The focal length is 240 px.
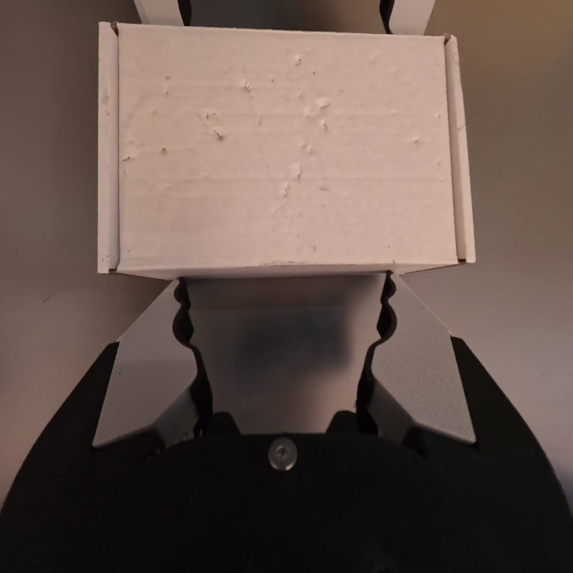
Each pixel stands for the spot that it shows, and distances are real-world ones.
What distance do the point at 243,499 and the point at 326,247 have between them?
0.084 m

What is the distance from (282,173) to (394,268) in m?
0.070

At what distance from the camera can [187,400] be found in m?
0.067

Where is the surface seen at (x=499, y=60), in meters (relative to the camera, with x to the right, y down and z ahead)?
(0.150, -0.160, 0.170)

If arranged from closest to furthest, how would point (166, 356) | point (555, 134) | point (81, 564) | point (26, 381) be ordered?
point (81, 564) < point (166, 356) < point (26, 381) < point (555, 134)

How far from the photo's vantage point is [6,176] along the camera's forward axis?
14.9cm

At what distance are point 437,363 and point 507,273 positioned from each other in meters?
0.138

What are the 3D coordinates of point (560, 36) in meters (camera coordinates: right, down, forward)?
(0.198, -0.180, 0.173)

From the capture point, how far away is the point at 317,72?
0.344 ft

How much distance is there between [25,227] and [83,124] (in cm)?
7.4

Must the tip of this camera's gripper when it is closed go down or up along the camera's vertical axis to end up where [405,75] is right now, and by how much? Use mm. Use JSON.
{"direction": "up", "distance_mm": 81}

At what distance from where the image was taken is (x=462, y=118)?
0.106 meters

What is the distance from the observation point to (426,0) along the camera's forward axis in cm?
10.4

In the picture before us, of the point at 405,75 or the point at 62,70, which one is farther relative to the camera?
the point at 62,70

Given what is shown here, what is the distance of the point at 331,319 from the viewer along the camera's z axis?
0.155 metres

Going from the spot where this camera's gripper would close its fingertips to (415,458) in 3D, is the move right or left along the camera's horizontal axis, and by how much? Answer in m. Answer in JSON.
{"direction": "right", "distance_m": 0.028}

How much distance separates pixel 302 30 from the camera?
0.540 ft

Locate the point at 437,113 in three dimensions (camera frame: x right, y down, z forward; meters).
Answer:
(0.067, -0.077, 0.108)

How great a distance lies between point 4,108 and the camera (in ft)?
0.497

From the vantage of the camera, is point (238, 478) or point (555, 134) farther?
point (555, 134)

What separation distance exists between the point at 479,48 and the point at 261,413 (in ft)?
0.954

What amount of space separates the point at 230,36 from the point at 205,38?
1.1cm

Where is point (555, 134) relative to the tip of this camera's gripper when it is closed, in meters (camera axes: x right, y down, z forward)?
(0.191, -0.094, 0.016)

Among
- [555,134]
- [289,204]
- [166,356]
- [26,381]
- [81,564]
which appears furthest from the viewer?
[555,134]

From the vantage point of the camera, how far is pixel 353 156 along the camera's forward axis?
10.4 centimetres

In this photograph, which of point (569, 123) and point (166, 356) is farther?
point (569, 123)

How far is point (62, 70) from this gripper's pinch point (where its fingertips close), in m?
0.190
